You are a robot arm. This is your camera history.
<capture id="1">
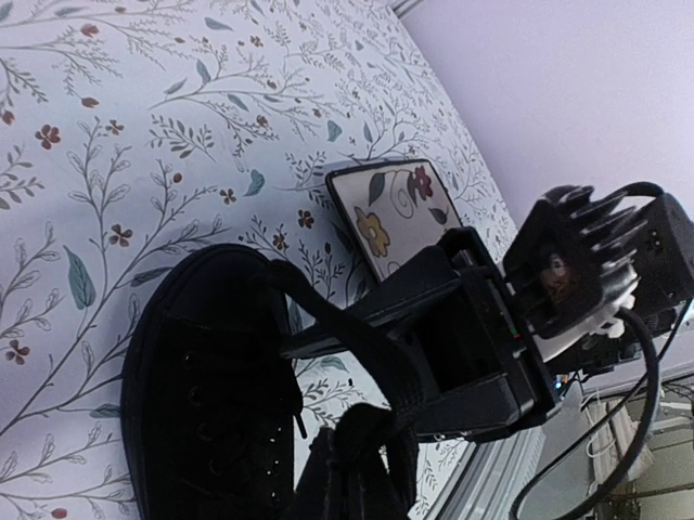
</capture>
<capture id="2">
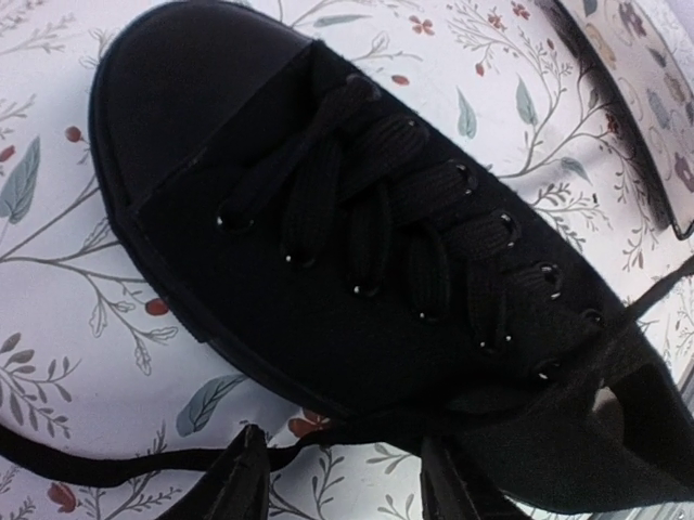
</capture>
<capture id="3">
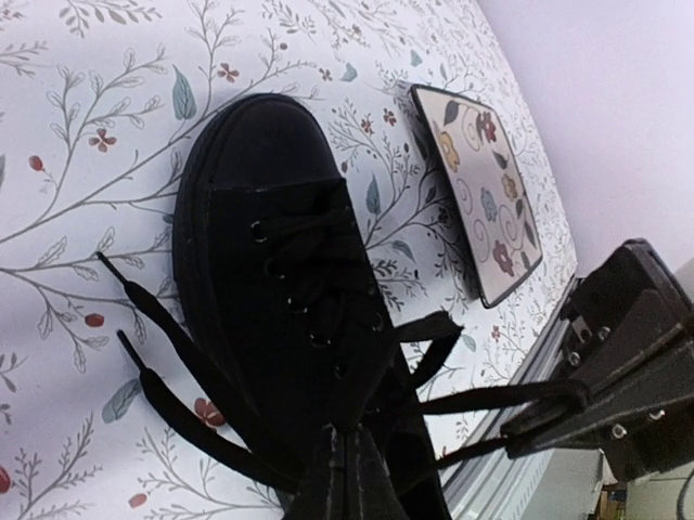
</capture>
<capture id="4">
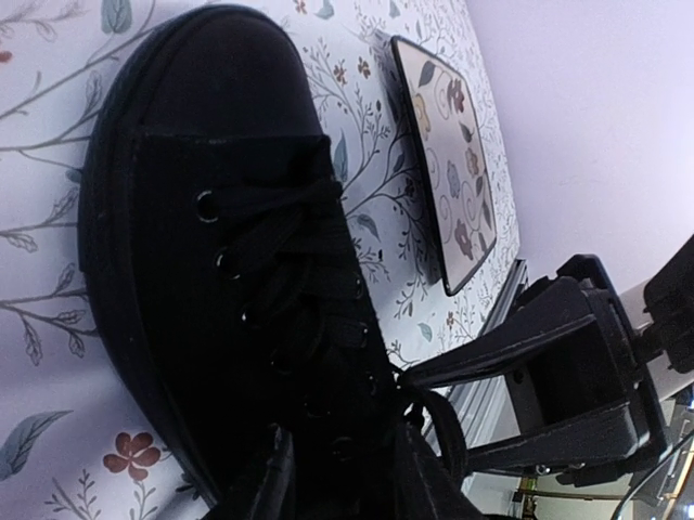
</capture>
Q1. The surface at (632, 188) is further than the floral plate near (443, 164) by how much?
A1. The surface at (632, 188) is 26 centimeters farther back.

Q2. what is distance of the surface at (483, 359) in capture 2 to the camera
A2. Approximately 8 centimeters.

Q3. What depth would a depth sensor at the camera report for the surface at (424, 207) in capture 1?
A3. 42 centimeters.

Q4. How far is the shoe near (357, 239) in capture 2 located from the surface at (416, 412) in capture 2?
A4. approx 5 centimeters

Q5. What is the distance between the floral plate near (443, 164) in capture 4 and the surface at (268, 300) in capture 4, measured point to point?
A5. About 26 centimeters.

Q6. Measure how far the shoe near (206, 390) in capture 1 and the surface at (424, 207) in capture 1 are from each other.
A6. Looks like 33 centimeters.

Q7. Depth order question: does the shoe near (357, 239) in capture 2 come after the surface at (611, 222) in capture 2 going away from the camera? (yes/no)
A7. no

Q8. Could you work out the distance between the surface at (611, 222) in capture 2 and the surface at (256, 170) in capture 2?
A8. Looks like 19 centimeters.

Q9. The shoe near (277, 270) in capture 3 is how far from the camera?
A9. I'd say 14 centimeters.

